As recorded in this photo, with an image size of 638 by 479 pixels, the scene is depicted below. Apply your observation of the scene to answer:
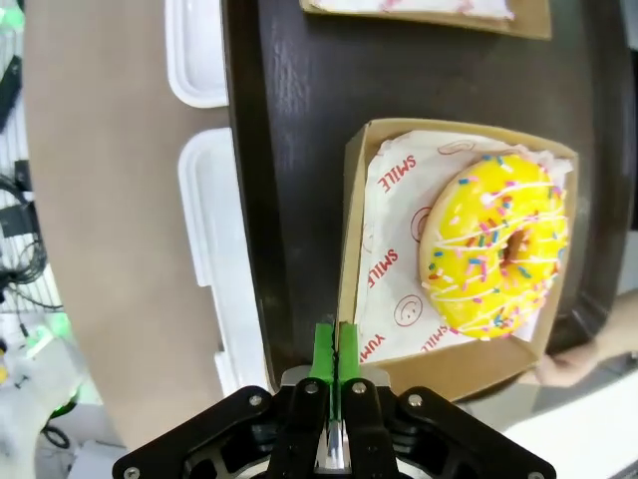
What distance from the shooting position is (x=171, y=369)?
48.6cm

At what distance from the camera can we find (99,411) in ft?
5.37

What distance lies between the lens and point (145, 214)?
413 mm

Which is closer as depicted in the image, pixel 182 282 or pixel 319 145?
pixel 319 145

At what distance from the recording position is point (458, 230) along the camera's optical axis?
165mm

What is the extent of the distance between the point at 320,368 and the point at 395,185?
97 millimetres

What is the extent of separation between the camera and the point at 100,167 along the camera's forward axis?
0.39 metres

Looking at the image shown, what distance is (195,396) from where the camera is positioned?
19.84 inches

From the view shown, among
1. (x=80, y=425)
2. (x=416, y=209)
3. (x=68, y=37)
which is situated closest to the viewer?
(x=416, y=209)

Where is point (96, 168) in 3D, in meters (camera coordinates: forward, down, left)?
(0.389, -0.101, 0.282)

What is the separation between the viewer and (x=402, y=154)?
168mm

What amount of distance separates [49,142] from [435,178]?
47.3 cm

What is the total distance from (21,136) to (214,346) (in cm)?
53.7

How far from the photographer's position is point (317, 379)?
4.27 inches

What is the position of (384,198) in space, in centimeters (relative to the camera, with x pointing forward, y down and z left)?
(17.3, -2.4, -3.1)

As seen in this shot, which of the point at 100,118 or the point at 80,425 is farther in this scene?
the point at 80,425

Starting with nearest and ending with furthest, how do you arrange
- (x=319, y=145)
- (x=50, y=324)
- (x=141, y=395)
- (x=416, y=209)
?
1. (x=416, y=209)
2. (x=319, y=145)
3. (x=141, y=395)
4. (x=50, y=324)

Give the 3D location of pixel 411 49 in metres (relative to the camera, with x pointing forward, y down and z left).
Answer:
(0.215, -0.135, -0.062)

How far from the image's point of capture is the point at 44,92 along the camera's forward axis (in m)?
0.35

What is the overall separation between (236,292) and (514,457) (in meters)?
0.41

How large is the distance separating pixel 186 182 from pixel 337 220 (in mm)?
217

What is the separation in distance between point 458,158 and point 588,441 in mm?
1052

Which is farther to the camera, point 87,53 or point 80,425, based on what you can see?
point 80,425
